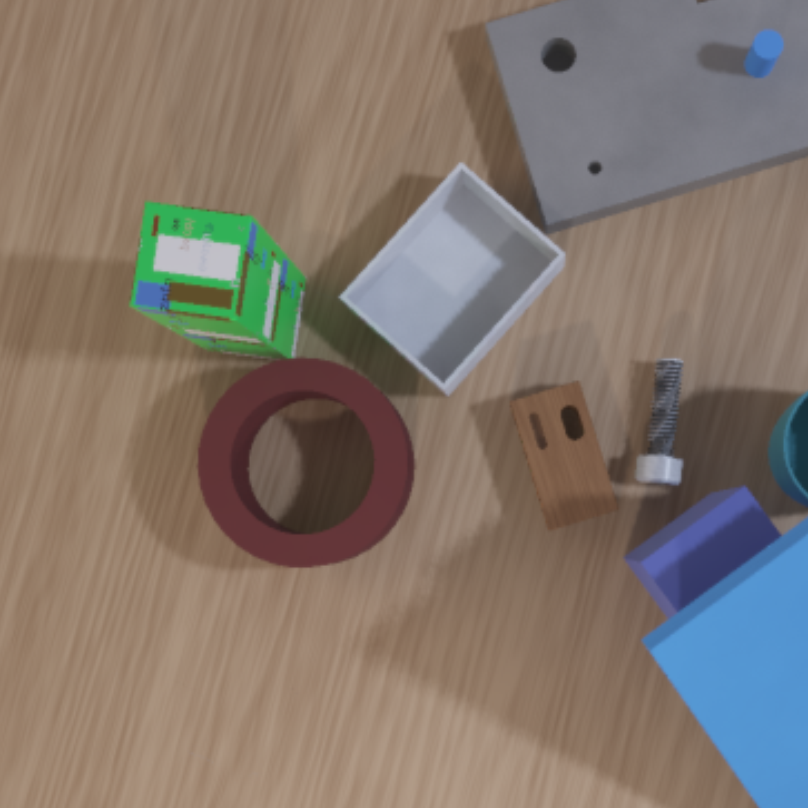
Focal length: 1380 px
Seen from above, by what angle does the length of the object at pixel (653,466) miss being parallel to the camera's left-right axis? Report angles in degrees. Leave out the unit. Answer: 84
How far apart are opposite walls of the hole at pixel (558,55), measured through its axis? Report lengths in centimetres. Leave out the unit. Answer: 1.9
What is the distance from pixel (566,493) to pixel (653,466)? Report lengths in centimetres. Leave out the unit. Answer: 4.9
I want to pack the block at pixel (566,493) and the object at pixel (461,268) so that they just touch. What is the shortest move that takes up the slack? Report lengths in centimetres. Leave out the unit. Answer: 2.9
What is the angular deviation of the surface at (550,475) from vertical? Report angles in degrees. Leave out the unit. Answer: 90
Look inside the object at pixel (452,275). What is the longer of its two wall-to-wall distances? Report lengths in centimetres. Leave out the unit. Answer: 9.3
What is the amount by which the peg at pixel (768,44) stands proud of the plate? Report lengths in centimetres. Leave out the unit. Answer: 3.0
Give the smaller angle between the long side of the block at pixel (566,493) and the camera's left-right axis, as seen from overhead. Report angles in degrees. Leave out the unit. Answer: 73
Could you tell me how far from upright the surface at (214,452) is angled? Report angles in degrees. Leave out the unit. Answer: 90
